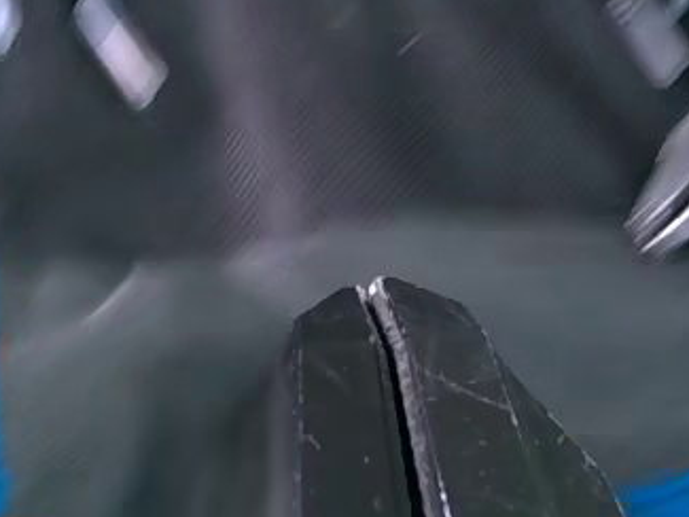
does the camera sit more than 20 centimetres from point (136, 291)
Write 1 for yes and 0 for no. 0
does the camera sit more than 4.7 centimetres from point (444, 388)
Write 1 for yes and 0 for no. 1
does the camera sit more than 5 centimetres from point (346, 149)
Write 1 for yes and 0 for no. 1
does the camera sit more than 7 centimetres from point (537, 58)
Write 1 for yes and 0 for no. 1
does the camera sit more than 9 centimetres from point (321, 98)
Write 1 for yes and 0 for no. 1
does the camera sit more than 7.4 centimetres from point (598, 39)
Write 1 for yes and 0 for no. 1
